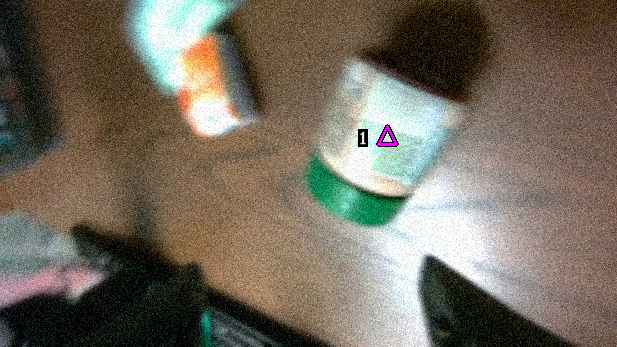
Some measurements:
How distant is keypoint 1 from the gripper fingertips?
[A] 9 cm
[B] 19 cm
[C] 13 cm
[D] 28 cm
A
